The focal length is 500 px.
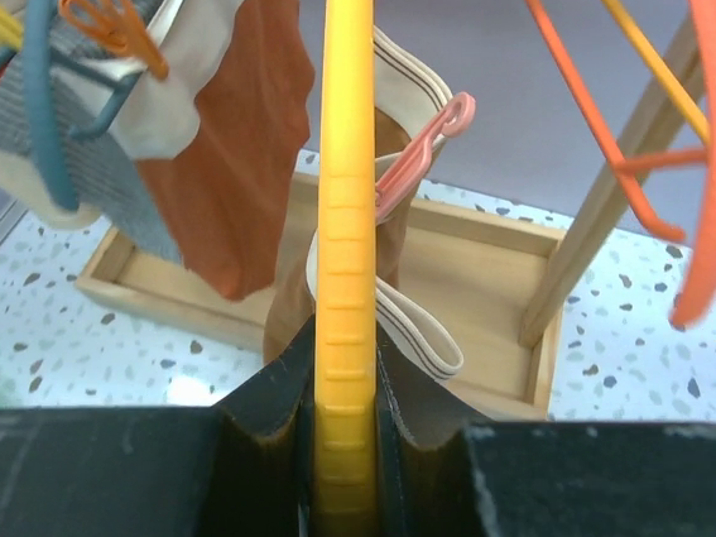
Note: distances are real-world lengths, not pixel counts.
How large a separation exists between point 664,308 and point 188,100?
0.58 metres

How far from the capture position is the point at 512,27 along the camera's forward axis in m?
0.48

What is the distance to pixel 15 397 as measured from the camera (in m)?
0.60

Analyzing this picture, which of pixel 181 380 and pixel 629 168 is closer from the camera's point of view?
pixel 629 168

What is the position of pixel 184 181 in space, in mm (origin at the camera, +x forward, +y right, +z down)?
(334, -118, -59)

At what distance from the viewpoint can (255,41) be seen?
0.41m

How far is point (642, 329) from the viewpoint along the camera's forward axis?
594 mm

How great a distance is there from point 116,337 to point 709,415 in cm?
70.0

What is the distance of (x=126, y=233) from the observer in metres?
0.46

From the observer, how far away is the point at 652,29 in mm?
423

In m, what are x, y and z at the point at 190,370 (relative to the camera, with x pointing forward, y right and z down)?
(0.600, -0.205, 0.124)

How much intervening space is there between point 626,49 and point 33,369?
75.1 centimetres

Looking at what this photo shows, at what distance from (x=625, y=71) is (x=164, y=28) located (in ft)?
1.39

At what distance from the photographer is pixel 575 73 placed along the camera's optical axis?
0.822 feet

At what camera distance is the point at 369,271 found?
9.1 centimetres

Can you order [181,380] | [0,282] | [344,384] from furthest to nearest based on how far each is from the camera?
[0,282], [181,380], [344,384]

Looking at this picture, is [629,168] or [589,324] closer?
[629,168]

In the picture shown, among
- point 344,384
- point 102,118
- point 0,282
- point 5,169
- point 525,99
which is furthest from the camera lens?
point 0,282

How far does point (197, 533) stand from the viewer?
0.04m

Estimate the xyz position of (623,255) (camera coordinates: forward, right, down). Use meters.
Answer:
(0.642, 0.342, -0.016)

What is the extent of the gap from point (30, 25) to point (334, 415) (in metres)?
0.21

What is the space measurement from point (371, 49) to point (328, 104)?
0.02m

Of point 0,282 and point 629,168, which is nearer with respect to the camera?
point 629,168
